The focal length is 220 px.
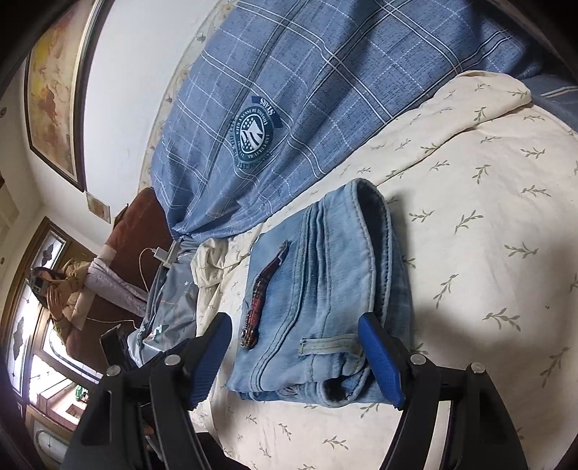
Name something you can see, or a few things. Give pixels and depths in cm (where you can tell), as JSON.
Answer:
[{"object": "person", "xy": [61, 289]}, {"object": "jeans", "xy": [325, 289], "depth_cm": 17.9}]

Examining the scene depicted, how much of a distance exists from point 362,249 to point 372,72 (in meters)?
0.301

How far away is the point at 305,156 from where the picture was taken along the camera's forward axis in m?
0.383

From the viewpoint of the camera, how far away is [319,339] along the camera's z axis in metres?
0.142

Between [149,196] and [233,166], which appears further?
[149,196]

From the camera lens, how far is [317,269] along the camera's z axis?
0.194 metres

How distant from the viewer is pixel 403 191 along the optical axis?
0.209 m

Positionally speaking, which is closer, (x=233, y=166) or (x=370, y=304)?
(x=370, y=304)

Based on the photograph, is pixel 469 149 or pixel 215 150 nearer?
pixel 469 149

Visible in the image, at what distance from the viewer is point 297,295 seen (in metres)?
0.195

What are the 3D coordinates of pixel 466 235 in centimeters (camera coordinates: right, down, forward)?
(12.6, -1.4, 12.6)

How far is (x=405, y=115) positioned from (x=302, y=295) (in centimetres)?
28.2

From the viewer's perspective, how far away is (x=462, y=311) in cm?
11.0

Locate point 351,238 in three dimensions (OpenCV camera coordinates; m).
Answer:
(0.047, -0.014, 0.174)

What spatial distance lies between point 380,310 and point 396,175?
0.557 feet

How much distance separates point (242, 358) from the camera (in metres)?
0.204

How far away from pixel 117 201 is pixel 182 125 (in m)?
1.232

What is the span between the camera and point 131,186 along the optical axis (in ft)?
3.515
